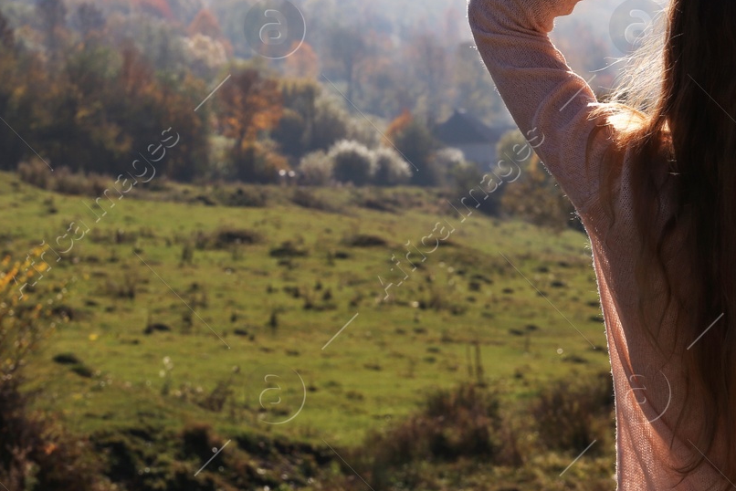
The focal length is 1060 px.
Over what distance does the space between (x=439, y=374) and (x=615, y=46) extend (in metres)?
18.4

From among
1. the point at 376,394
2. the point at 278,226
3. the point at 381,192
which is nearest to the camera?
the point at 376,394

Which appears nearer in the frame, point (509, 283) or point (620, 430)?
point (620, 430)

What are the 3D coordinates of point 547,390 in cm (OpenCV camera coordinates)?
(344, 277, 2026)

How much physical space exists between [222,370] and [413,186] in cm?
4108

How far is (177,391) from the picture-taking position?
19.3 meters

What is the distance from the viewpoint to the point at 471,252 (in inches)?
1520

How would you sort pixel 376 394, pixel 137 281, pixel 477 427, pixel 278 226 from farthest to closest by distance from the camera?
pixel 278 226 > pixel 137 281 > pixel 376 394 > pixel 477 427

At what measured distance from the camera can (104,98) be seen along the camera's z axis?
51.2m

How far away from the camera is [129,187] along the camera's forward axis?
43529 millimetres

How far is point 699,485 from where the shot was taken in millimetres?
1878

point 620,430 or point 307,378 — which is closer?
point 620,430

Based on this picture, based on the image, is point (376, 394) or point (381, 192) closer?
point (376, 394)

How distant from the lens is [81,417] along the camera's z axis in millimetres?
15495

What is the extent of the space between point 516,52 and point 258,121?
186ft

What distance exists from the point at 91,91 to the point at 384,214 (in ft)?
48.7

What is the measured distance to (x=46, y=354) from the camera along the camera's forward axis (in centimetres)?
2038

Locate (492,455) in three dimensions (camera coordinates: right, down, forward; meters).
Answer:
(1.93, 3.24, 16.40)

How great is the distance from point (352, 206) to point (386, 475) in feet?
117

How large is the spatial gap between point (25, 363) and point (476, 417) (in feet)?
23.5

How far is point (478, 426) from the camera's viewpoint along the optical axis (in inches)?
675

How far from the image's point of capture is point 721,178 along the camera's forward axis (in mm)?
1705

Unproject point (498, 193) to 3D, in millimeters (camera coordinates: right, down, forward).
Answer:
(6442, -2597, 52243)
